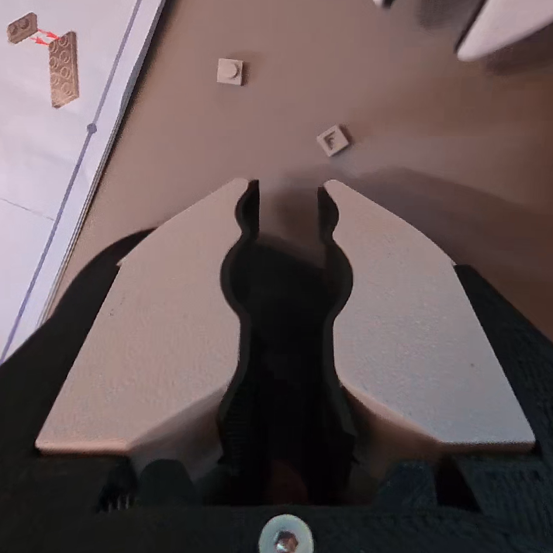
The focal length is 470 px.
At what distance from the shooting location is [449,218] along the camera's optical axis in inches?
6.59

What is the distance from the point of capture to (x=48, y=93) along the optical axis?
5.93 inches

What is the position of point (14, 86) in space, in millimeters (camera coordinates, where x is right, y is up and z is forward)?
(-85, 63, 150)

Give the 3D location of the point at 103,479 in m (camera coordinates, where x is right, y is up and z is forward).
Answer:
(-0.021, -0.025, 0.063)

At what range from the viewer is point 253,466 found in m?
0.163

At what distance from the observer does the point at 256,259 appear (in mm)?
164

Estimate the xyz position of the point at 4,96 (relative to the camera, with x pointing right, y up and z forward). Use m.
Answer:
(-0.088, 0.060, 0.150)

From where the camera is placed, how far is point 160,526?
0.055m

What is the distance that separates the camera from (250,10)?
0.492 ft

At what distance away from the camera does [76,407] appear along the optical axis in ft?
0.234

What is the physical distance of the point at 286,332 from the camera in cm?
16.5

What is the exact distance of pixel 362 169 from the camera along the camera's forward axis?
0.532ft
